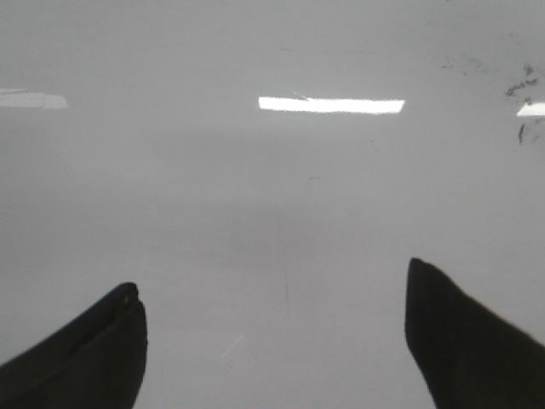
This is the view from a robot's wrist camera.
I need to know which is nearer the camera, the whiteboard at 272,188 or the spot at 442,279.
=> the spot at 442,279
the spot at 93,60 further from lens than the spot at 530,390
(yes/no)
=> yes
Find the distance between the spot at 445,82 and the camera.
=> 321 millimetres
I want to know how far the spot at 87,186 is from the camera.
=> 353 millimetres
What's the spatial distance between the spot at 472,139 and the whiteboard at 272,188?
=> 159 millimetres
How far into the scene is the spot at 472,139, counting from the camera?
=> 326 millimetres
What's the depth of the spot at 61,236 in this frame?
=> 361 millimetres
